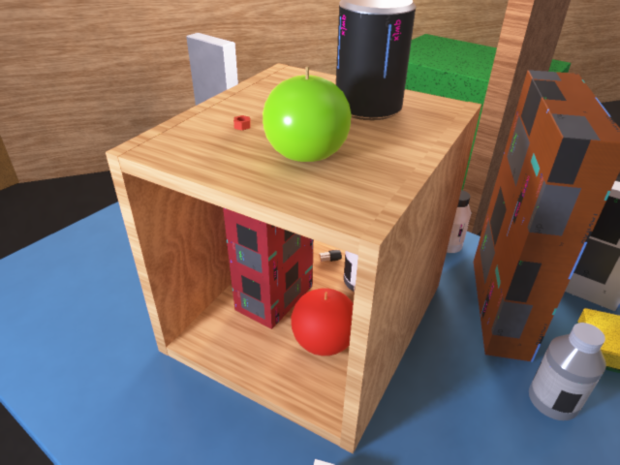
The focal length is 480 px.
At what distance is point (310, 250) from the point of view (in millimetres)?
640

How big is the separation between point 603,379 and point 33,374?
0.69m

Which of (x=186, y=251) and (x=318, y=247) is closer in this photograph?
(x=186, y=251)

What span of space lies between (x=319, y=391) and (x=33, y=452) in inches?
51.83

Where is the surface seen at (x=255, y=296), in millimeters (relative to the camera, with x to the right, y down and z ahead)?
(-68, 81, 605)

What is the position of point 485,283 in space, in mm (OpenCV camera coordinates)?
(239, 69, 657)

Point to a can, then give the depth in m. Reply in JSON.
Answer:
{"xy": [374, 55], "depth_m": 0.465}

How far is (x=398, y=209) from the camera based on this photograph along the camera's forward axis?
37.6 cm

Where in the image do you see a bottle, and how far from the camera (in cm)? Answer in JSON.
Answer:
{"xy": [569, 372], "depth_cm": 50.0}

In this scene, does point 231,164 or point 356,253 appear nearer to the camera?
point 356,253

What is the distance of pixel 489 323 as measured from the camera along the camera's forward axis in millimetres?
610

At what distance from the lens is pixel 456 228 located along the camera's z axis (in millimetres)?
747

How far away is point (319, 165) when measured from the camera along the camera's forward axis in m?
0.43

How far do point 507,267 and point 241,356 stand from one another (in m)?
0.33

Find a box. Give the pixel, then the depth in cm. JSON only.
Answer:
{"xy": [266, 267], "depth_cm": 56.1}

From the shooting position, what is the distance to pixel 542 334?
576 mm

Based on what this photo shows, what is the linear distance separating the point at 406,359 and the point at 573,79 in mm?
383

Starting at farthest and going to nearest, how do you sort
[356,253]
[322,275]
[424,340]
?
[322,275] > [424,340] > [356,253]

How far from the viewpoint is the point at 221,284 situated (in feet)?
2.19

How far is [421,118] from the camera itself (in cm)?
51.4
